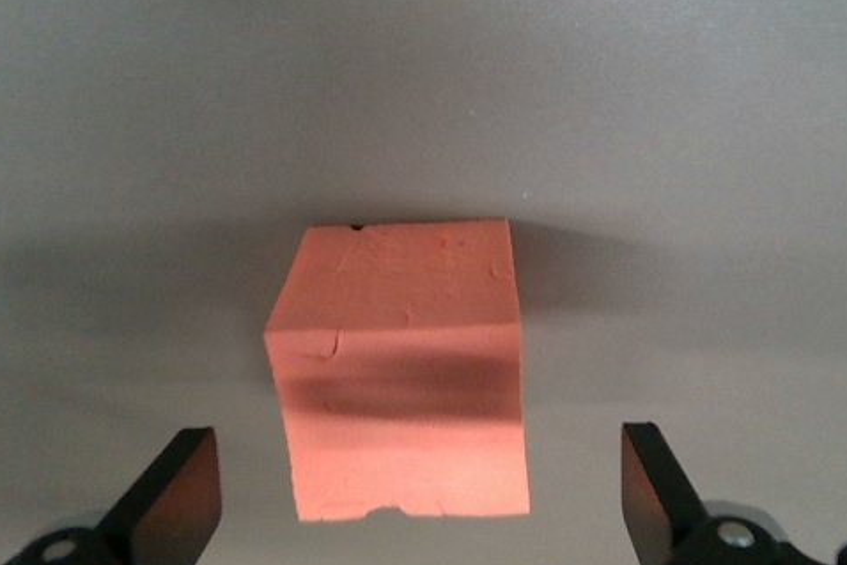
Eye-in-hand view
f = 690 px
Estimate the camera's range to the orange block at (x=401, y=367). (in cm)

about 16.4 cm

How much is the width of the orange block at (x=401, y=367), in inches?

about 2.4 in

